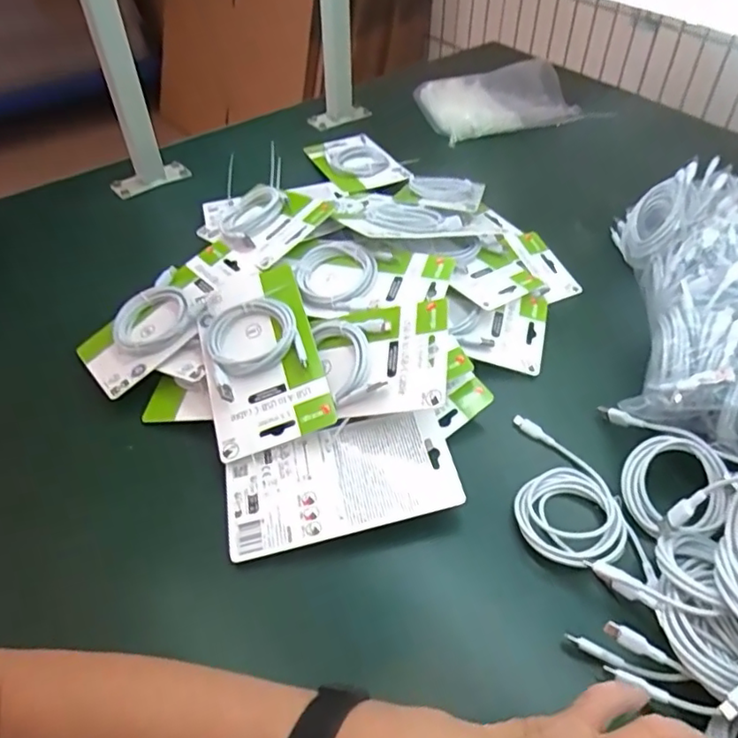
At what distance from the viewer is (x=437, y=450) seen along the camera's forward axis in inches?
19.82

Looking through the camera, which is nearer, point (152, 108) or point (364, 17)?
point (364, 17)

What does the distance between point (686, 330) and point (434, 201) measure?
33.0 centimetres

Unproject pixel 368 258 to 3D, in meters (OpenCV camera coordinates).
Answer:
(-0.001, -0.109, 0.587)

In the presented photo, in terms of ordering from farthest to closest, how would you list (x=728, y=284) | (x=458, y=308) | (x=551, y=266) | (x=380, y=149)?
(x=380, y=149), (x=551, y=266), (x=458, y=308), (x=728, y=284)

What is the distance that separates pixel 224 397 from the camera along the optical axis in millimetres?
518

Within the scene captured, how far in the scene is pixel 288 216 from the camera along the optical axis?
2.126 ft

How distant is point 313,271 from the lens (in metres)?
0.60

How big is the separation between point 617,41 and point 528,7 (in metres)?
0.25

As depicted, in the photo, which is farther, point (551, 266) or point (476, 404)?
point (551, 266)

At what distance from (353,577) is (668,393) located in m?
0.31

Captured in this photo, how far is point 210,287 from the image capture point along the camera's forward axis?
615mm

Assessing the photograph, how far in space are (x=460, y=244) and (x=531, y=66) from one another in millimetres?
478

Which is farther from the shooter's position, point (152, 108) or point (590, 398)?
point (152, 108)

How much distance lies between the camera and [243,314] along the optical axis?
56.8cm

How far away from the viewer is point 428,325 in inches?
19.86

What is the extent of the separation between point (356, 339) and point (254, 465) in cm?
13.7

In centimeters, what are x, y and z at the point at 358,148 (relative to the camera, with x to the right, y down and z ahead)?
(-1.5, -31.9, 85.8)

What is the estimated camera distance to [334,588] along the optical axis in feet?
1.79

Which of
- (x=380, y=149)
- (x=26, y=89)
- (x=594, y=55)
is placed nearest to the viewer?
(x=380, y=149)

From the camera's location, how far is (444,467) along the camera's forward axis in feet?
1.60

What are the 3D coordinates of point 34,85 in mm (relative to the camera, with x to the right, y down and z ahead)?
(-1173, -999, 2141)

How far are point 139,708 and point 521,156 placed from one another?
2.733ft
